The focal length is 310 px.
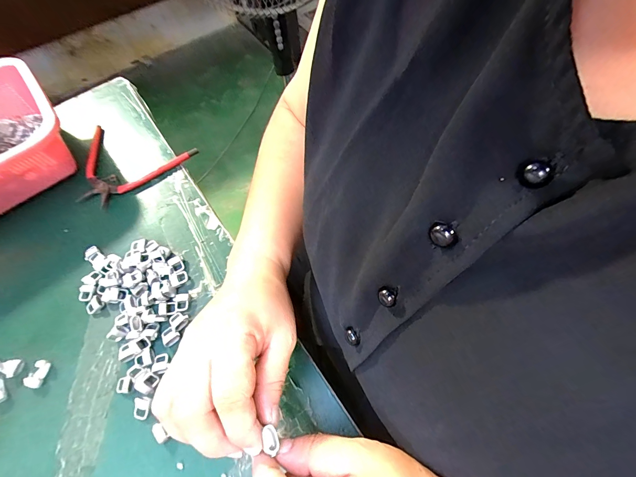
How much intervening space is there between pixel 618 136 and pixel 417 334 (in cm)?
11.1

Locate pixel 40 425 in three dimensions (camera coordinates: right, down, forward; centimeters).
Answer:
(-24.2, 16.3, 26.9)

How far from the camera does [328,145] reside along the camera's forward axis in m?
0.204

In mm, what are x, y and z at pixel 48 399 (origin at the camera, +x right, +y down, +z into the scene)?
(-242, 144, 277)

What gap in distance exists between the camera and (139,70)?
1.768m

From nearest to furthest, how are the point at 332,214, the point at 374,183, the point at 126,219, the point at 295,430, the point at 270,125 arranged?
the point at 374,183
the point at 332,214
the point at 295,430
the point at 270,125
the point at 126,219

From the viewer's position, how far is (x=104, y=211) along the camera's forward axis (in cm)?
37.1

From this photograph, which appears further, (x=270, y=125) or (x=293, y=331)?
(x=270, y=125)

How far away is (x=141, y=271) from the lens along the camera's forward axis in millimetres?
319

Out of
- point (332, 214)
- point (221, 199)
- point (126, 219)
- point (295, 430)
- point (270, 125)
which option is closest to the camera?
point (332, 214)

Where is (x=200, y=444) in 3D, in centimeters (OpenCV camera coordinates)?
(-6.6, 11.5, 17.2)

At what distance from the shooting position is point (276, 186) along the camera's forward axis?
0.289m

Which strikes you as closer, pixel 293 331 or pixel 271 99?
pixel 293 331

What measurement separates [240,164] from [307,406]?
1276 mm

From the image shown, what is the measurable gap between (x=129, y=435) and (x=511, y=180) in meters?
0.330

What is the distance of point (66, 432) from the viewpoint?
10.43 inches

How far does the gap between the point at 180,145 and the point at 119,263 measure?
4.799 feet

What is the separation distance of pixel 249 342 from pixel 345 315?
2.34 inches

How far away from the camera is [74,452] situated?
258 mm

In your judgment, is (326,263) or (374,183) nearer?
(374,183)

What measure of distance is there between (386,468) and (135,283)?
0.911 ft

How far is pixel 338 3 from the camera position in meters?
0.192

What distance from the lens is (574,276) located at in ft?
0.364
